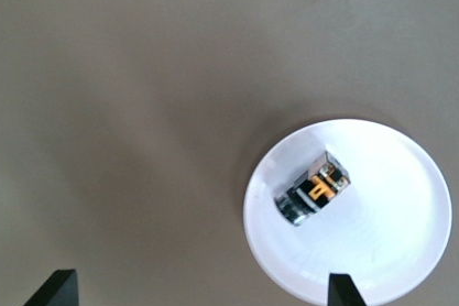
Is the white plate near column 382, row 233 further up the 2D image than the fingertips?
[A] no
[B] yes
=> [B] yes
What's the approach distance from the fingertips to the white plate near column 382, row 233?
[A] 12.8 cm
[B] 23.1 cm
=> [B] 23.1 cm
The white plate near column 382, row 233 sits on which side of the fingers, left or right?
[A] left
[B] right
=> [B] right
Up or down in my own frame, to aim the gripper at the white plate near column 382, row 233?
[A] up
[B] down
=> [B] down
